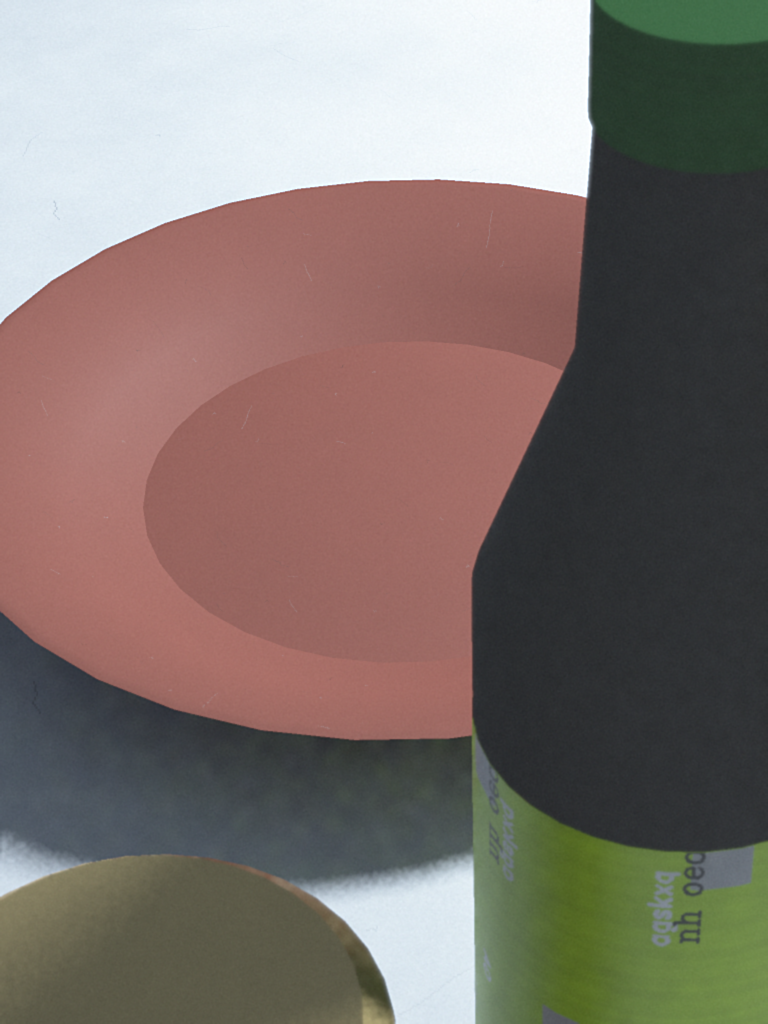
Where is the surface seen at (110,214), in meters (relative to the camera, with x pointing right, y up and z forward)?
(-0.078, 0.085, 0.702)

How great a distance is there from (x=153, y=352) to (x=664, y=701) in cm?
32.2

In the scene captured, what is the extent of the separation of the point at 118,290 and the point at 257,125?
0.413ft

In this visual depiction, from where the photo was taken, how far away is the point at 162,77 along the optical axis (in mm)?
766

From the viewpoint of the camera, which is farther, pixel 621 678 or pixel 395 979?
pixel 395 979

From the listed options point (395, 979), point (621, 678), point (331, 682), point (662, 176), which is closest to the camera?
point (662, 176)

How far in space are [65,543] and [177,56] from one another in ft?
0.85

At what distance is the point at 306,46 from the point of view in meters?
0.78

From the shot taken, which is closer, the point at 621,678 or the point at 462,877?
the point at 621,678

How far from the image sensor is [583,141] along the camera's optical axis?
727 millimetres

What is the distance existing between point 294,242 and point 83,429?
88mm

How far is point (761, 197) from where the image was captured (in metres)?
0.30

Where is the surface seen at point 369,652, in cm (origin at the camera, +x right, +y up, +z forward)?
(-0.3, -3.1, 54.4)

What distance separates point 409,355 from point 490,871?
28.1cm

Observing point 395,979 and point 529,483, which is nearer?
point 529,483

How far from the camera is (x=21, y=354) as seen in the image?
60.9cm

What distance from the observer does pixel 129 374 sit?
62.0cm

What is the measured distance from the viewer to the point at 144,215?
0.70m

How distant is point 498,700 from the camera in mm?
346

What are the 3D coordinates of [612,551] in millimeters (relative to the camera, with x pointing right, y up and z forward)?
(30, -5, 323)

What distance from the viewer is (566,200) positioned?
0.65 metres

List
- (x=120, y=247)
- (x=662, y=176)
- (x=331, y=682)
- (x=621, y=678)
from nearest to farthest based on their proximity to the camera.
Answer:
(x=662, y=176), (x=621, y=678), (x=331, y=682), (x=120, y=247)

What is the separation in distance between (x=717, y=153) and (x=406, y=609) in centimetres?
27.5
